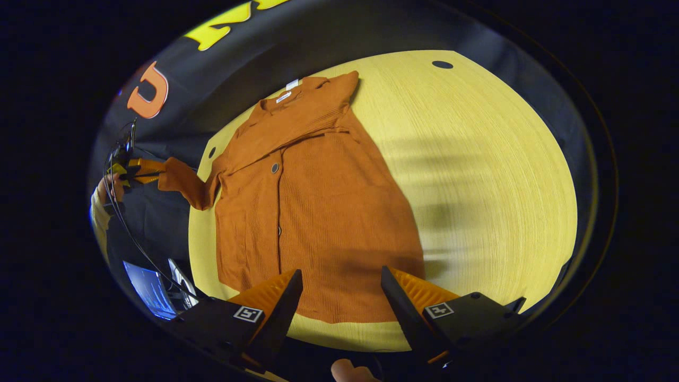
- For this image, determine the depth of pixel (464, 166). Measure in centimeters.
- 18.3 cm.
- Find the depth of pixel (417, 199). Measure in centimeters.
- 20.1 cm.
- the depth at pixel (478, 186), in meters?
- 0.169 m.
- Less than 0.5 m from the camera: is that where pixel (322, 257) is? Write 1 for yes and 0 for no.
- 1
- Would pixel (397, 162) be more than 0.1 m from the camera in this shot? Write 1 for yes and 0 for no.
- 1
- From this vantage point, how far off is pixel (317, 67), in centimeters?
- 39.3 cm.
